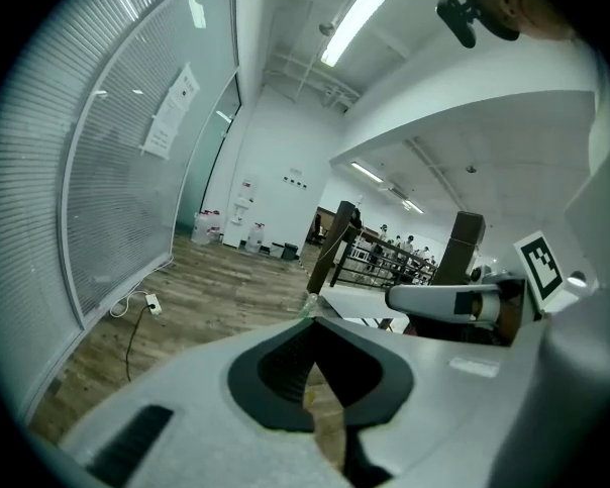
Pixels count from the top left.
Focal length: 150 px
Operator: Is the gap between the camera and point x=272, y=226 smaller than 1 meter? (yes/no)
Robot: no
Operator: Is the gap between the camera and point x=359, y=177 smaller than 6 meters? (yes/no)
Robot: yes
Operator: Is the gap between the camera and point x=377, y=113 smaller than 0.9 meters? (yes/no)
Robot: no
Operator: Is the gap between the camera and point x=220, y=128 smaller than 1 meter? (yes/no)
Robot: no
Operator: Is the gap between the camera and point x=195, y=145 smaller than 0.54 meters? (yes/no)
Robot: no
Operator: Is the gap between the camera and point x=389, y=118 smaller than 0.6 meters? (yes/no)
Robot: no
